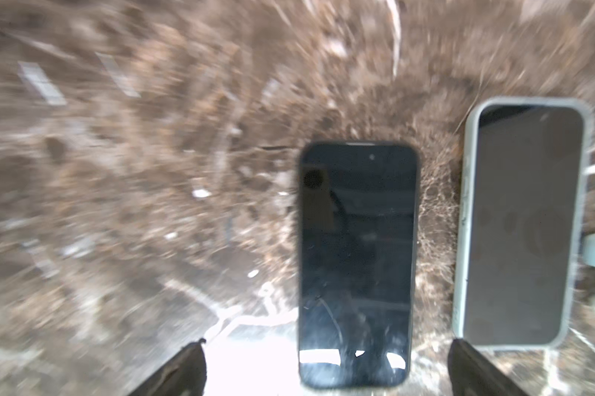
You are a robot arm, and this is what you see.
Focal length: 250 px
Q1. Give me the longest visible dimension of the pale case at (522, 223). I need it in millimetres.
A1. 152mm

Q2. Teleop here, how wide is the pale case at (522, 223) so I can set the jaws in millimetres?
A2. 79mm

Q3. Compute the depth of the black phone at (356, 262) in camera coordinates. I need it in millimetres.
A3. 157mm

Q4. Find the distance between the pale case at (522, 223) and the camera. I need it in millimetres.
A4. 159mm

